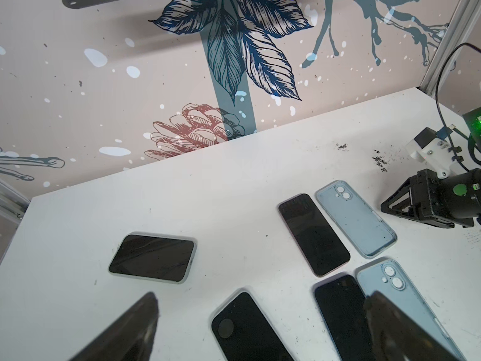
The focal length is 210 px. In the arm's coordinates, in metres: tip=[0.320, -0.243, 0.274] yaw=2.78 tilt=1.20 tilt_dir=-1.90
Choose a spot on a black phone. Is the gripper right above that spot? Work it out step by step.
Black phone: pixel (148, 257)
Where the gripper would land: (273, 354)
Error right in the picture ≈ -0.223 m
Error up in the picture ≈ 0.135 m
Picture right, in the arm's axes = (cos(yaw), sin(yaw)) = (cos(2.78), sin(2.78)) = (-0.935, 0.354)
Picture up, in the arm's axes = (-sin(yaw), cos(yaw)) = (-0.354, -0.935)
Move = error right * picture right + error up * picture up = -0.223 * (-0.935, 0.354) + 0.135 * (-0.354, -0.935) = (0.161, -0.205) m
Target = tip + move = (0.320, -0.243) + (0.161, -0.205) = (0.481, -0.448) m
Length of the move = sqrt(0.161^2 + (-0.205)^2) = 0.261 m
Lined up (within 0.02 m)? 0.261 >= 0.02, so no
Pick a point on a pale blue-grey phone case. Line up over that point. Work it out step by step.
Pale blue-grey phone case: pixel (370, 235)
Where the gripper would land: (273, 354)
Error right in the picture ≈ 0.183 m
Error up in the picture ≈ 0.160 m
Picture right, in the arm's axes = (cos(yaw), sin(yaw)) = (cos(2.78), sin(2.78)) = (-0.935, 0.354)
Picture up, in the arm's axes = (-sin(yaw), cos(yaw)) = (-0.354, -0.935)
Move = error right * picture right + error up * picture up = 0.183 * (-0.935, 0.354) + 0.160 * (-0.354, -0.935) = (-0.228, -0.085) m
Target = tip + move = (0.320, -0.243) + (-0.228, -0.085) = (0.092, -0.328) m
Length of the move = sqrt((-0.228)^2 + (-0.085)^2) = 0.243 m
Lined up before the move (within 0.02 m)? 0.243 >= 0.02, so no
